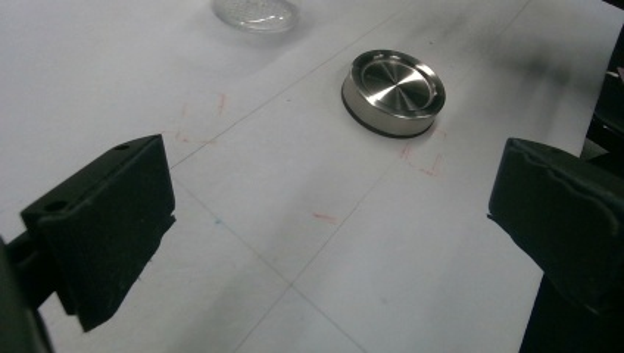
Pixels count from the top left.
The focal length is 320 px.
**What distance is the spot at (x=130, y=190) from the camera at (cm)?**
I'd estimate 6.7 centimetres.

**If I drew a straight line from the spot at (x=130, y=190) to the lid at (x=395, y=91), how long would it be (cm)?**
Just about 19.0 centimetres.

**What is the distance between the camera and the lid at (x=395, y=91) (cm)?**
The depth is 21.9 centimetres.

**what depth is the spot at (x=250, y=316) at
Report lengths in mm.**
Close to 142 millimetres.

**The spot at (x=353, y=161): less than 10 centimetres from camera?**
Nope

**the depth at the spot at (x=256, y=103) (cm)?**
Approximately 21.4 centimetres.

